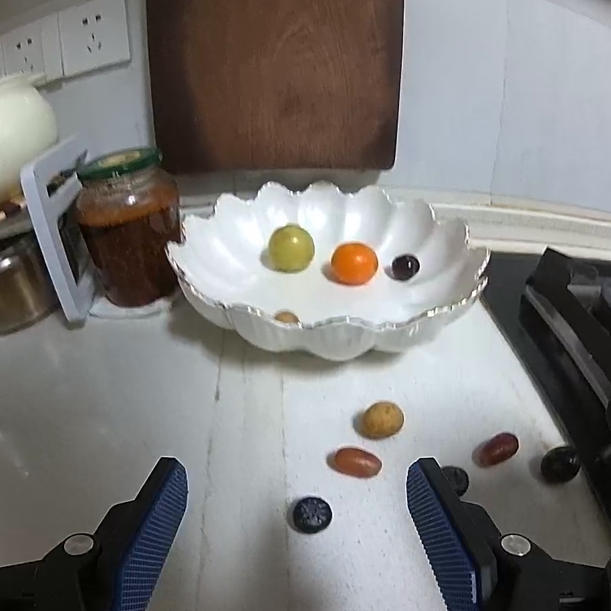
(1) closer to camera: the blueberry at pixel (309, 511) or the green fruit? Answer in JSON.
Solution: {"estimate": "blueberry"}
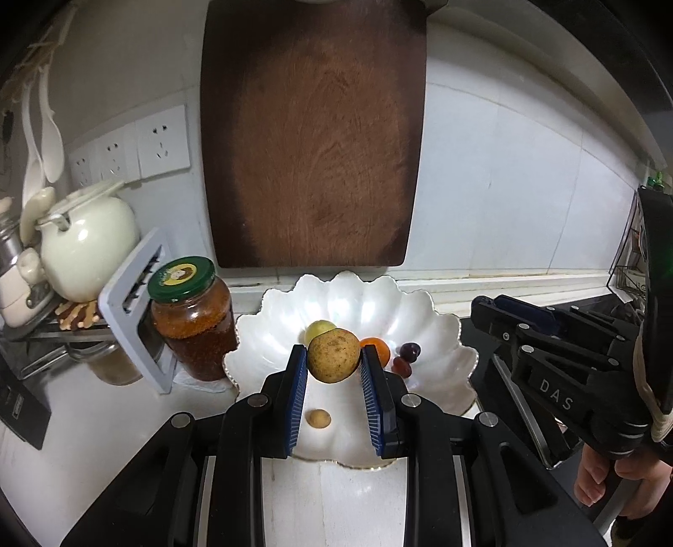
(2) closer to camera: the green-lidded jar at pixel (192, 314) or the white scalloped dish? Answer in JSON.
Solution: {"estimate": "green-lidded jar"}
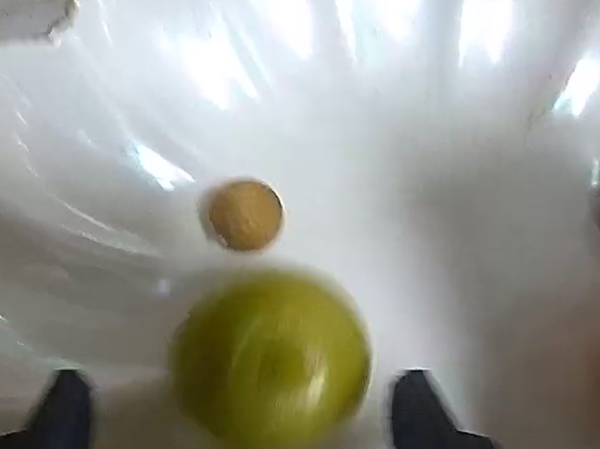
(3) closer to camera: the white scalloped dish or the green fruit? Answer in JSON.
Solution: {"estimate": "green fruit"}
